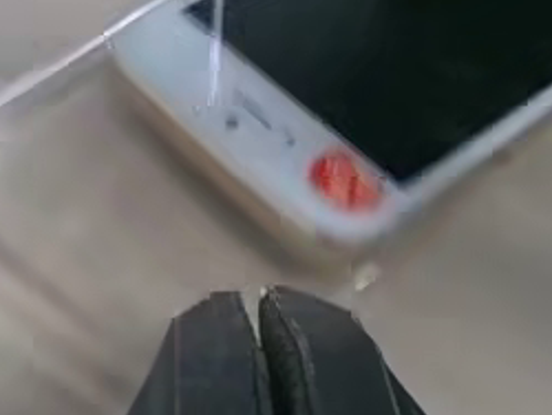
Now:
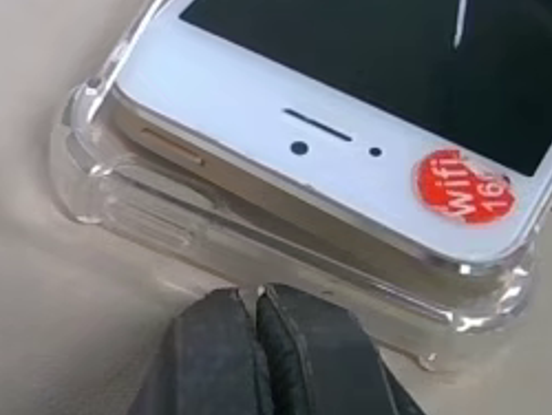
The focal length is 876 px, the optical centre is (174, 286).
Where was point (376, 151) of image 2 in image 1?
moved
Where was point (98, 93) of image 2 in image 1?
moved
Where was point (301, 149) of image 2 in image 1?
moved
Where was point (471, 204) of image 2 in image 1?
moved
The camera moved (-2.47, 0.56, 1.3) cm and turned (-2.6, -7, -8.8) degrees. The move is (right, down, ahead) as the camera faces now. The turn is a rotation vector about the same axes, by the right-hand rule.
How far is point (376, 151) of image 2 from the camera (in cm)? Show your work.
Same point in image 1: it moved, so can't triangulate
Depth ≈ 10.5 cm
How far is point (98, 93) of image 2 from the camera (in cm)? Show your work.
Same point in image 1: it moved, so can't triangulate
Depth ≈ 10.8 cm
